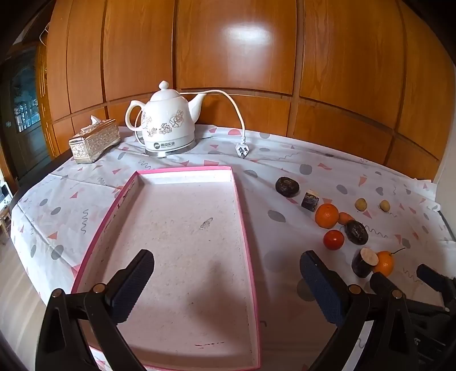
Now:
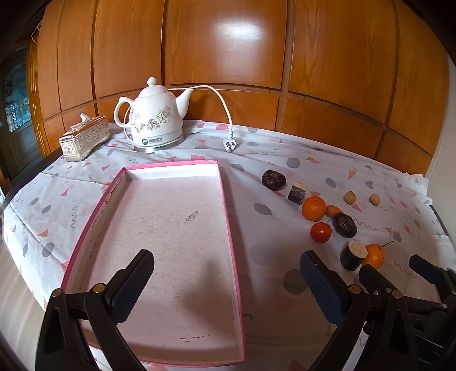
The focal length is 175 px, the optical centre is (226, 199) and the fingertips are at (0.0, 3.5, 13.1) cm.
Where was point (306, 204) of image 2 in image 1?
[319, 211]
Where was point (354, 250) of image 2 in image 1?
[365, 258]
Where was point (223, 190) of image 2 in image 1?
[237, 197]
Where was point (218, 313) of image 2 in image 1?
[232, 320]
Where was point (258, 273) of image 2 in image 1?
[272, 280]
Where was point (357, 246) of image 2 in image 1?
[368, 253]
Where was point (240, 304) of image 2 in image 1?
[257, 311]
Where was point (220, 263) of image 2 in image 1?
[234, 270]
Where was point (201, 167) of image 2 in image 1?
[215, 172]
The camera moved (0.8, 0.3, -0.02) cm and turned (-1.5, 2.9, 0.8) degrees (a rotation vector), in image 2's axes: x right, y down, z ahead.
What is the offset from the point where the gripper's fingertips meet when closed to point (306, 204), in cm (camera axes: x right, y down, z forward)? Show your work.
Match in image 1: (319, 211)
Lens distortion: too large to triangulate
Depth by eye ≈ 24.8 cm
Right of the camera ≈ 12.2 cm
Down from the camera ≈ 0.8 cm
From the fingertips = (right, down, depth) − fingertips = (12.2, 0.8, 24.8) − (0.0, 3.5, 13.1) = (12.2, -2.7, 11.7) cm
Would closing now pinch that exact spot? no
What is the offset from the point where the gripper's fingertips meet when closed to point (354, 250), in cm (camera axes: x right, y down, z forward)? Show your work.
Match in image 1: (365, 258)
Lens distortion: too large to triangulate
Depth by eye ≈ 17.7 cm
Right of the camera ≈ 16.8 cm
Down from the camera ≈ 6.8 cm
From the fingertips = (right, down, depth) − fingertips = (16.8, 6.8, 17.7) − (0.0, 3.5, 13.1) = (16.8, 3.3, 4.6) cm
Would closing now pinch that exact spot? no
